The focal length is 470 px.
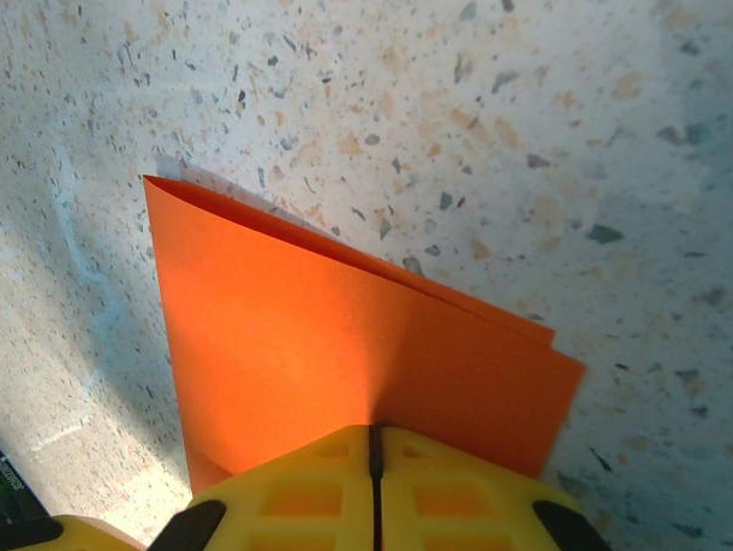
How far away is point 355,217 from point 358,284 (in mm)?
11

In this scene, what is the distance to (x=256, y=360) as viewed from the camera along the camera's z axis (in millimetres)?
108

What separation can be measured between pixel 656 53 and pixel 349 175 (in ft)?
0.144

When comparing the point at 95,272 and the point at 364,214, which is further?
the point at 95,272

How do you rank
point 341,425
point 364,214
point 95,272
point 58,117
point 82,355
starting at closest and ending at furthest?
point 364,214 < point 341,425 < point 58,117 < point 95,272 < point 82,355

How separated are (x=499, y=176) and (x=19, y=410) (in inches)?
14.32

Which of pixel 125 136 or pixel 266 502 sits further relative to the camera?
pixel 125 136

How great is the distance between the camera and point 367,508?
0.061m

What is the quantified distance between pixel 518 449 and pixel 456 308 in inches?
0.96

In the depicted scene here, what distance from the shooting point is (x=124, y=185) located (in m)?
0.122

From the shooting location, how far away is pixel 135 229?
127mm

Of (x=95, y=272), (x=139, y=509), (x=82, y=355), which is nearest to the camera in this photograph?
(x=95, y=272)

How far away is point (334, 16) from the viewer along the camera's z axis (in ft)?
0.223

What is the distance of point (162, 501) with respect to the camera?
7.51 inches

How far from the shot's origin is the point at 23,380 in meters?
0.274

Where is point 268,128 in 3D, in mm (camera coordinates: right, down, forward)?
(-17, -26, 84)

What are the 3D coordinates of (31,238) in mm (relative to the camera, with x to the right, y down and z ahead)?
(-129, -14, 181)

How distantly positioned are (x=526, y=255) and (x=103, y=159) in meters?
0.114

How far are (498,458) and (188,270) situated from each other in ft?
0.261

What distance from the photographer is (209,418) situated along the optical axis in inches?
5.26

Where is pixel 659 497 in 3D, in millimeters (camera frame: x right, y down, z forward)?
(39, 30, 62)

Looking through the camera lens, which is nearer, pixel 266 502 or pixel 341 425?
pixel 266 502

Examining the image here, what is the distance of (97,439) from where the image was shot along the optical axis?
218 millimetres
